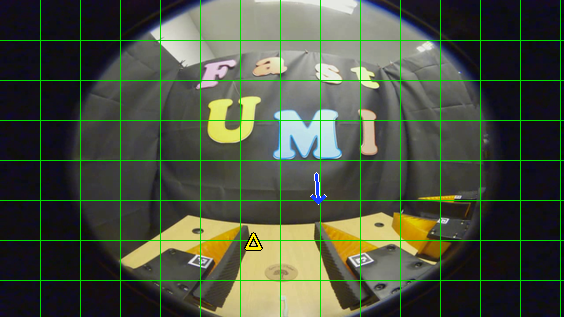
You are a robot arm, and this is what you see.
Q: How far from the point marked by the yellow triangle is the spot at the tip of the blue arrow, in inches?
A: My estimate is 19.5 in.
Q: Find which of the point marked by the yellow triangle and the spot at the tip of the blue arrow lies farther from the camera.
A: Farther: the spot at the tip of the blue arrow
